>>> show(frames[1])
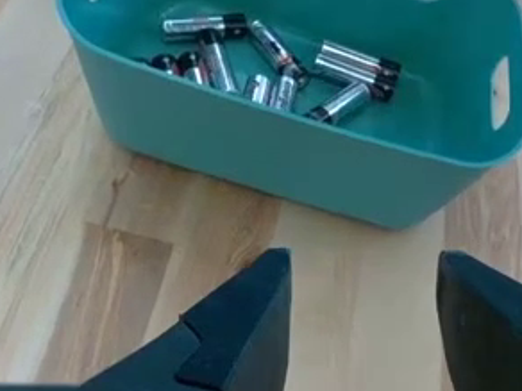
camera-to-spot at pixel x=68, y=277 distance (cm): 25.5
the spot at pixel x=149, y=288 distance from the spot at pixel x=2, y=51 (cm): 15.7
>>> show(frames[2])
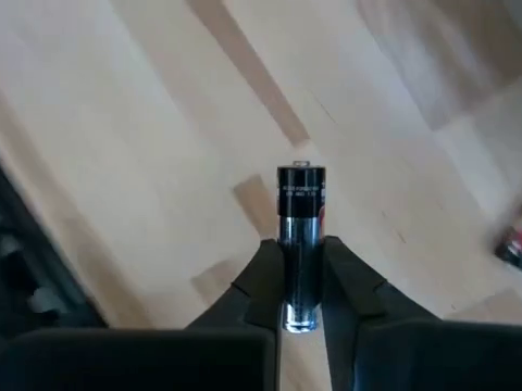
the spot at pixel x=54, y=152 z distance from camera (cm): 18.4
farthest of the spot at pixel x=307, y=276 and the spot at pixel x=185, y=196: spot at pixel x=185, y=196
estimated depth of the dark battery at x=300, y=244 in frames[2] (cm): 9.6
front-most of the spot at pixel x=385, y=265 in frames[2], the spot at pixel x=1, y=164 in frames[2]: spot at pixel x=385, y=265 in frames[2]
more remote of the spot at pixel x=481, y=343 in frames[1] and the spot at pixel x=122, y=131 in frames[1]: spot at pixel x=122, y=131 in frames[1]
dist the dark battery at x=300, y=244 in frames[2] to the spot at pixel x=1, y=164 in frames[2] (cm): 18.3
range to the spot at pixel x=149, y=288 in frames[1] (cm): 25.8
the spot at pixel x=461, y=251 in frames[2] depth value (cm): 15.4
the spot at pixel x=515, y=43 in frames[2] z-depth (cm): 14.0
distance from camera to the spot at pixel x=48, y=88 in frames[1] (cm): 30.7
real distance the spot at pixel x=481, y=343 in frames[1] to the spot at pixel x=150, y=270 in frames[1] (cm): 19.8
